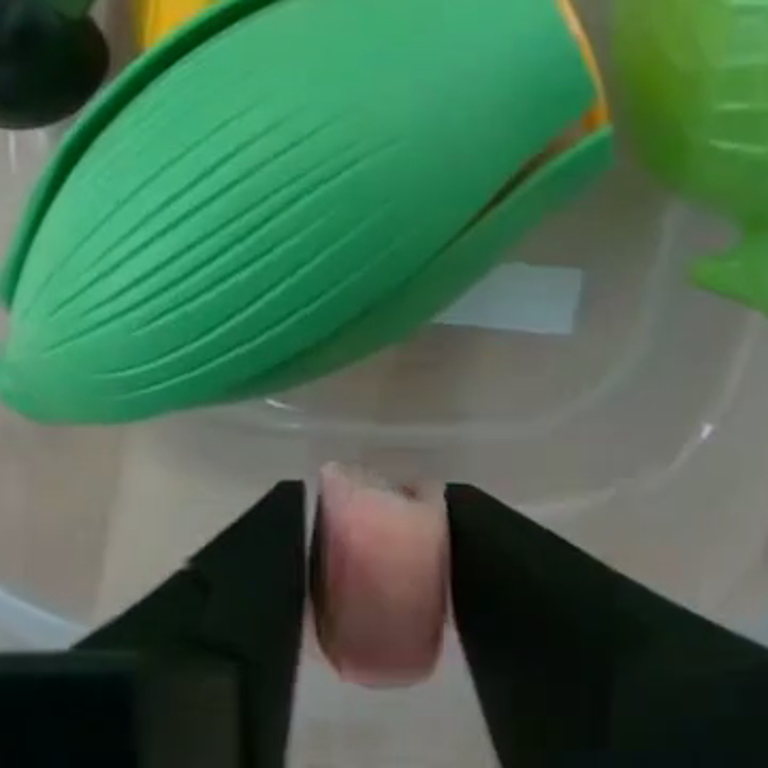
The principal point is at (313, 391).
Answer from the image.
1. Please provide the x, y, z coordinates, in cm, of the dark cherry in a frame centered at the closed fingertips of the gripper and aligned with the camera (x forward, y left, z up).
[-1.0, 5.3, 6.8]
